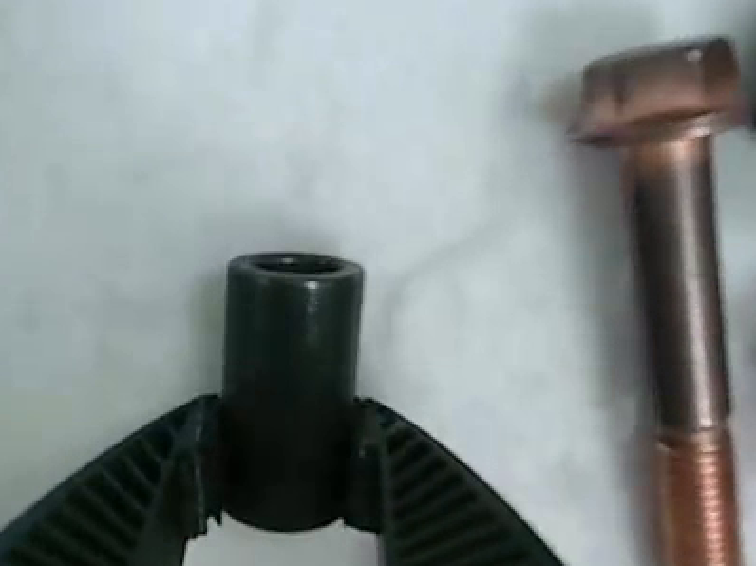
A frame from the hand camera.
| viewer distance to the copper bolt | 116 mm |
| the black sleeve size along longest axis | 41 mm |
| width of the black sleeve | 19 mm |
